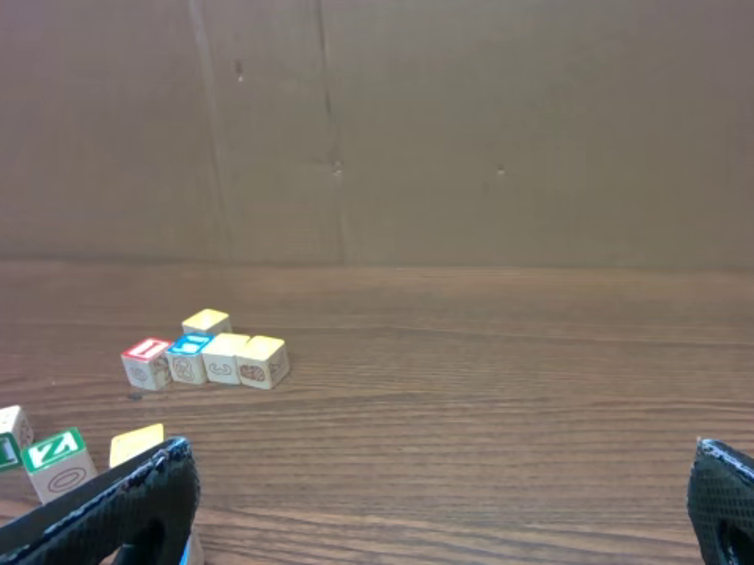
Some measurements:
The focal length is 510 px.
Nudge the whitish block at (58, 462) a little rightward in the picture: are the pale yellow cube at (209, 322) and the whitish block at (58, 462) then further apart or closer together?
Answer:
Closer together
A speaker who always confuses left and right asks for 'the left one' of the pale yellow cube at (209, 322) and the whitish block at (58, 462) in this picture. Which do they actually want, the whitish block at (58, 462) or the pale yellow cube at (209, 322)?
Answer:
The pale yellow cube
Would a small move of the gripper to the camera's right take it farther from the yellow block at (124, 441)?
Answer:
Yes
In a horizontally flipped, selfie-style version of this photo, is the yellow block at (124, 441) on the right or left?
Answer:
Right
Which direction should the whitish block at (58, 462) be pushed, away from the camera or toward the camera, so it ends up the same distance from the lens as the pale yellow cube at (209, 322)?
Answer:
Away from the camera
